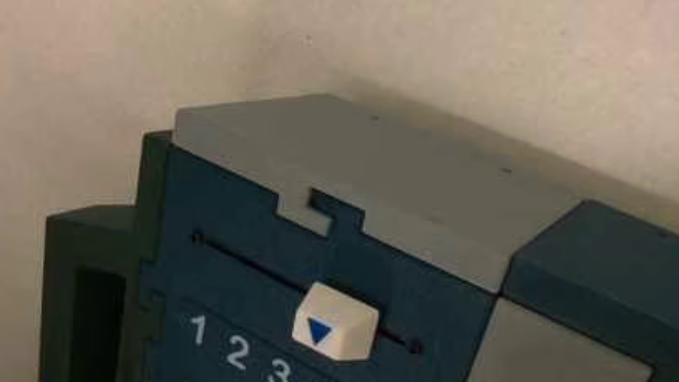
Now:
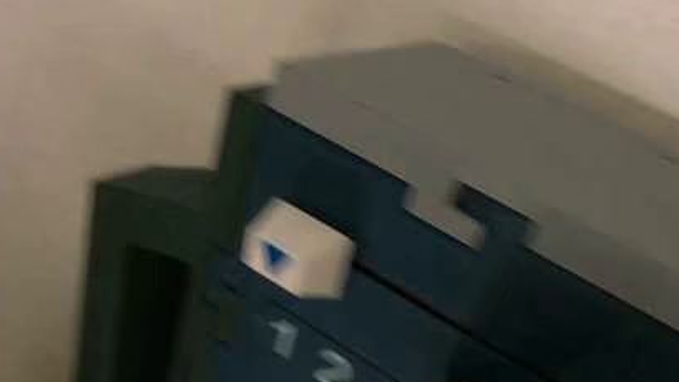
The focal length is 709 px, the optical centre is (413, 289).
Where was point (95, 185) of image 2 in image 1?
[47, 218]
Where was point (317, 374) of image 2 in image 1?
[229, 357]
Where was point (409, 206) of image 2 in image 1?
[278, 210]
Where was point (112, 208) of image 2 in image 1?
[60, 236]
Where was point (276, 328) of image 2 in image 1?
[196, 322]
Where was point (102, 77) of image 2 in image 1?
[66, 144]
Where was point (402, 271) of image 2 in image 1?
[279, 262]
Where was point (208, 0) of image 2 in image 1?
[150, 74]
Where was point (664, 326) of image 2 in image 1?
[462, 281]
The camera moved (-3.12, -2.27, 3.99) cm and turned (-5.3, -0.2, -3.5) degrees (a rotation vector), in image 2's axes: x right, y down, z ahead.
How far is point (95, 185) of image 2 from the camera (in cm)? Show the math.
In image 1: (47, 218)
Lens distortion: small
With the camera's turn undone = (47, 218) rotated by (5.3, 0.2, 3.5) degrees = (52, 129)
Disparity in y = 129 − 185 = -56 px
Pixels from centre = 129 − 289 = -160 px
Depth = (focal length × move down − pixels from centre × move ahead) ÷ disparity = (709 × (-2.27) − (-160) × 3.99) ÷ (-56) = (-1609.43 − (-638.4)) ÷ (-56) = -971.03 ÷ (-56) = 17.3 cm
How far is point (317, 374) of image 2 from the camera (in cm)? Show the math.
In image 1: (229, 357)
Lens distortion: small
With the camera's turn undone = (229, 357) rotated by (5.3, 0.2, 3.5) degrees = (231, 280)
Disparity in y = 280 − 374 = -94 px
Pixels from centre = 280 − 289 = -9 px
Depth = (focal length × move down − pixels from centre × move ahead) ÷ disparity = (709 × (-2.27) − (-9) × 3.99) ÷ (-94) = (-1609.43 − (-35.91)) ÷ (-94) = -1573.52 ÷ (-94) = 16.7 cm
